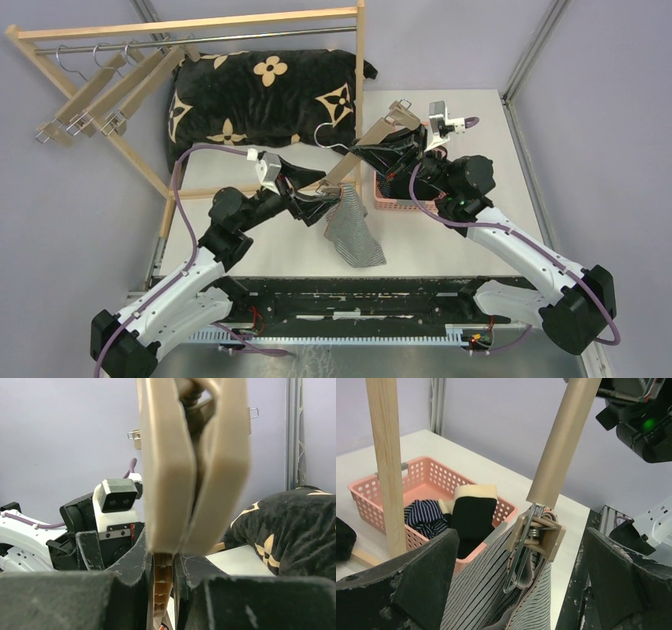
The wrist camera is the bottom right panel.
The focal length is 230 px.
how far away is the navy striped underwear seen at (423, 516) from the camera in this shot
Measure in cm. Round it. 48 centimetres
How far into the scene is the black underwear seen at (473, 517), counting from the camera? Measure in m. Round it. 0.48 metres
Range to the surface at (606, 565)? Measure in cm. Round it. 10 centimetres
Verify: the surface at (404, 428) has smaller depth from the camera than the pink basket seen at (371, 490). No
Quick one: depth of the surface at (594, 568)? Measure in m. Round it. 0.12 metres
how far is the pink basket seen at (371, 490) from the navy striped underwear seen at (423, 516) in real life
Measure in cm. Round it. 14 centimetres
